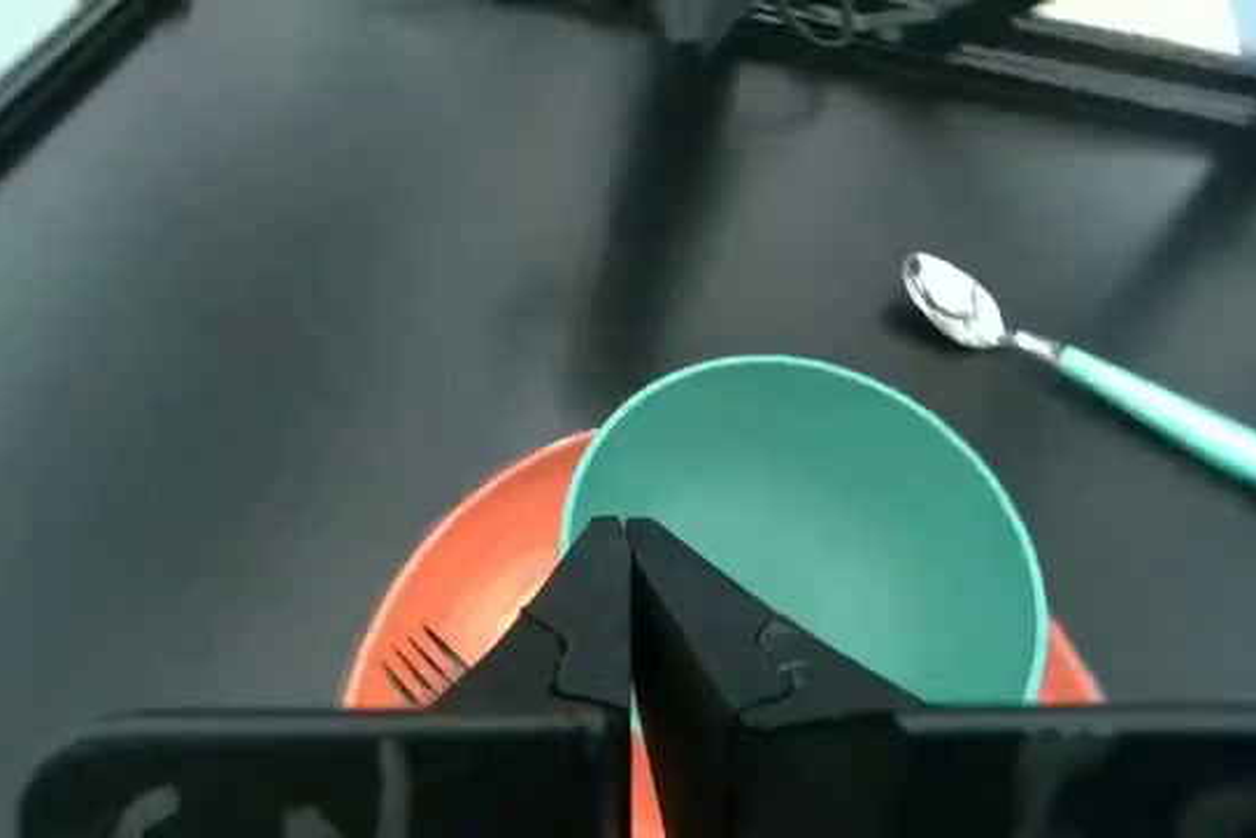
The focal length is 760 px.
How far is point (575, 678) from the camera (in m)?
0.065
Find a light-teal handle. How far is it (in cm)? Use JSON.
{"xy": [1233, 445], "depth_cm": 34.8}
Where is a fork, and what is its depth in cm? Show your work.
Pixel: (410, 673)
Opposite edges: (397, 690), (445, 642)
Span in the image = √((445 - 397)² + (690 - 642)²) = 68 px
Real span ≈ 2.4 cm
Distance from the camera = focal length · real span / span in the image = 760 · 2.4 / 68 = 26.8 cm
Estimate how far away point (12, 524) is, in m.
0.325
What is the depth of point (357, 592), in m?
0.314
